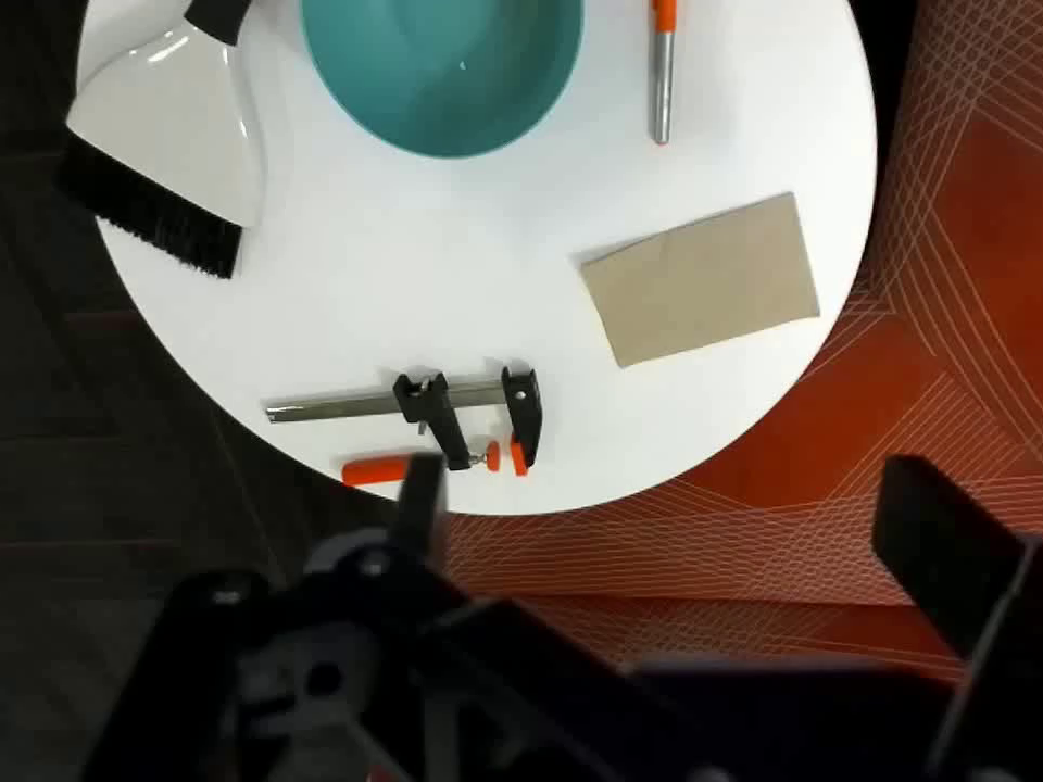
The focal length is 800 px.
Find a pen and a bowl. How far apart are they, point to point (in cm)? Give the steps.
Pen: at (664, 83), depth: about 54.5 cm
Bowl: at (443, 76), depth: about 54.5 cm
Difference in the image plane: about 15.1 cm
Depth difference = 54.5 - 54.5 = 0.0 cm
Straight-line distance = sqrt(difference in the image plane^2 + depth difference^2) = sqrt(15.1^2 + 0.0^2) = 15.1 cm
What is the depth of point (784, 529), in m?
1.134
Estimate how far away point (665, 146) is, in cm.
57.5
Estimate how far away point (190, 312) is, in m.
0.685
